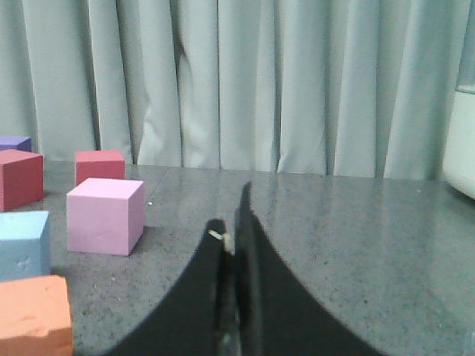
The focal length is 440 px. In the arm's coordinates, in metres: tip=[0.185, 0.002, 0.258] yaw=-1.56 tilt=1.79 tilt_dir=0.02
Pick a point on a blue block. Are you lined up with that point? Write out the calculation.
Blue block: at (3, 245)
Where the gripper would land, going straight down: below the picture
Offset right in the picture ≈ -0.174 m
Offset up in the picture ≈ 0.210 m
Picture right, in the arm's axes = (cos(yaw), sin(yaw)) = (cos(-1.56), sin(-1.56)) = (0.011, -1.000)
Picture up, in the arm's axes = (-sin(yaw), cos(yaw)) = (1.000, 0.011)
Move = offset right · picture right + offset up · picture up = -0.174 · (0.011, -1.000) + 0.210 · (1.000, 0.011) = (0.208, 0.176) m
Goal = tip + move = (0.185, 0.002) + (0.208, 0.176) = (0.393, 0.178) m
Distance to move = √(0.208² + 0.176²) = 0.272 m
Lined up (within 0.02 m)? 0.272 ≥ 0.02, so no
